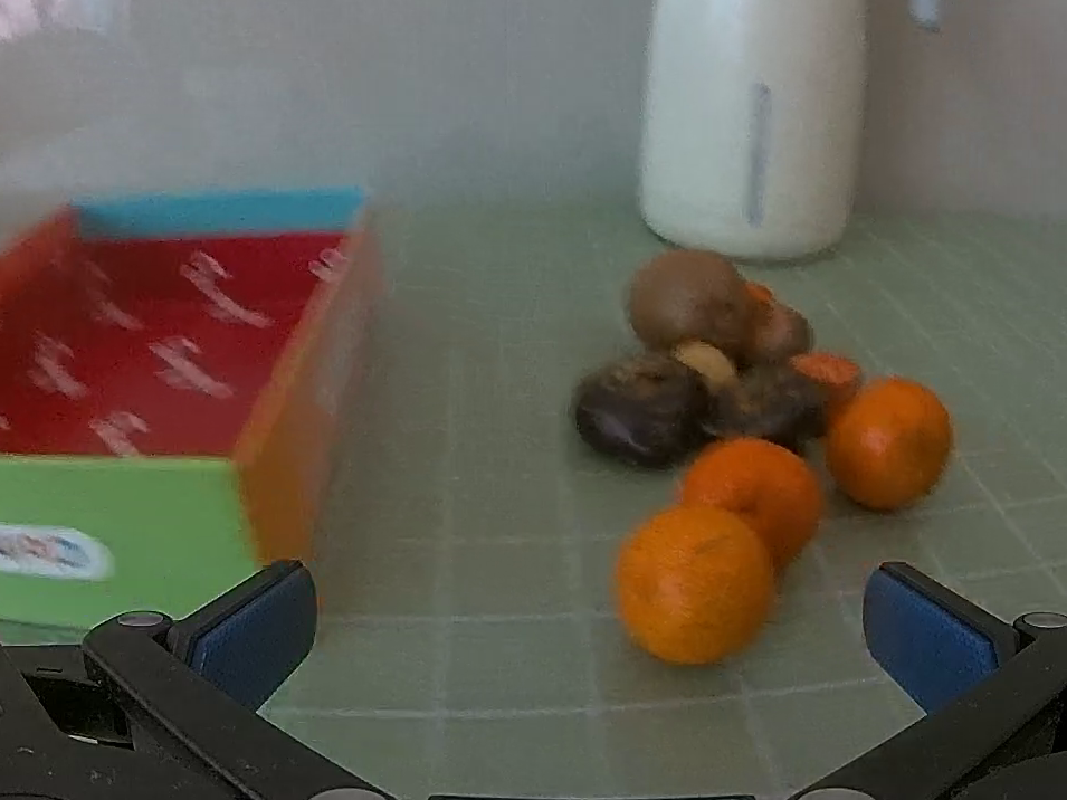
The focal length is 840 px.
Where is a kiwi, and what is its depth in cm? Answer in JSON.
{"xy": [683, 294], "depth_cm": 32.1}
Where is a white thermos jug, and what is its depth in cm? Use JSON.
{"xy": [758, 41], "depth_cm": 41.3}
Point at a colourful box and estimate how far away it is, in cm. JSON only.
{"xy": [105, 425], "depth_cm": 28.1}
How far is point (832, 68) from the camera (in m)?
0.424
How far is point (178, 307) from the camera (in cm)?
38.0
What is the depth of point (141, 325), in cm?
36.3
